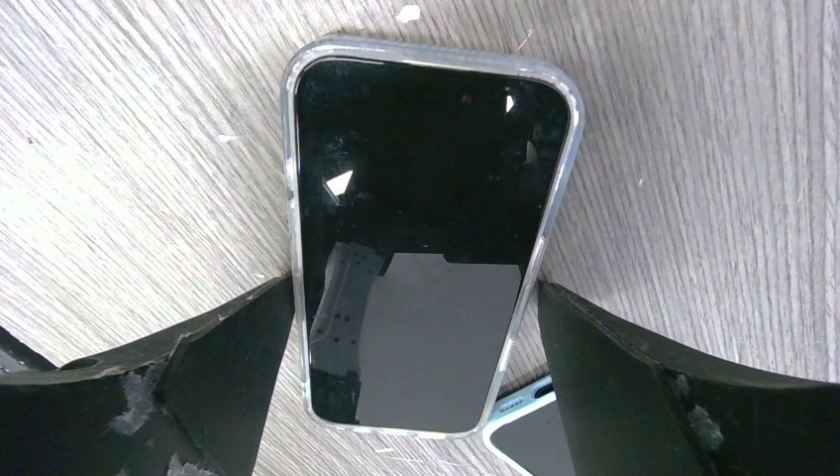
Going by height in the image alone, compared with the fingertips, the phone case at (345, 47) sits higher.
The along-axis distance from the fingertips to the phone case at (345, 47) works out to 2.1 cm.
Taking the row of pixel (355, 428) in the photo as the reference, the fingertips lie above it.
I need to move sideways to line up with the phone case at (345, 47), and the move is 1.6 cm left.
